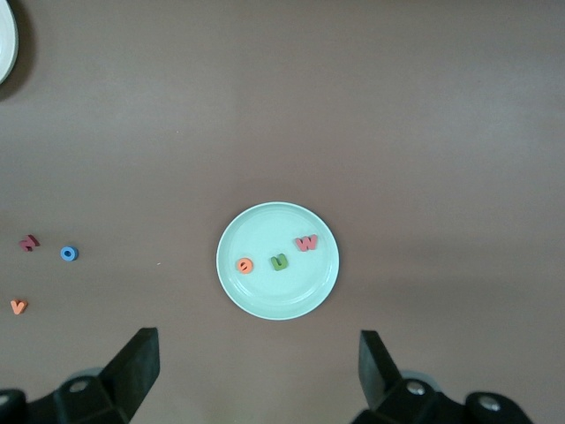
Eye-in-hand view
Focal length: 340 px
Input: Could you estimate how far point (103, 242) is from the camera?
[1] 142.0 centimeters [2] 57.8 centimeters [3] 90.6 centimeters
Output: [2]
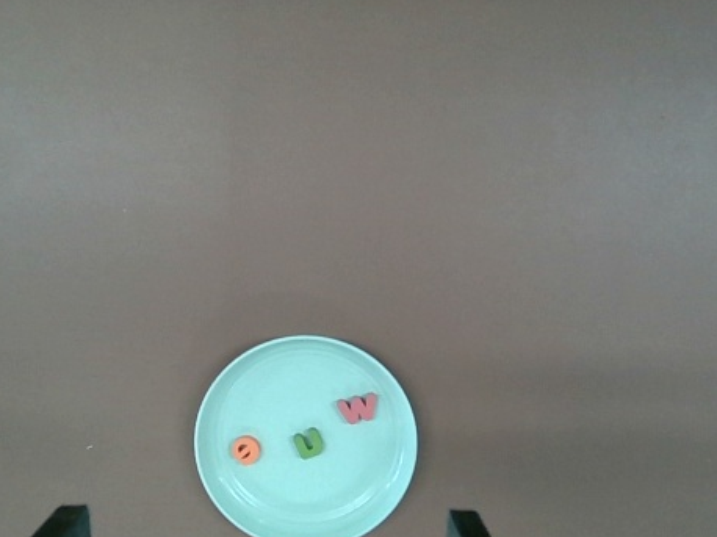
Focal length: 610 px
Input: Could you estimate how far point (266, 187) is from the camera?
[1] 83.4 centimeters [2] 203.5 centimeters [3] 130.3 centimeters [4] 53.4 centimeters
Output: [4]
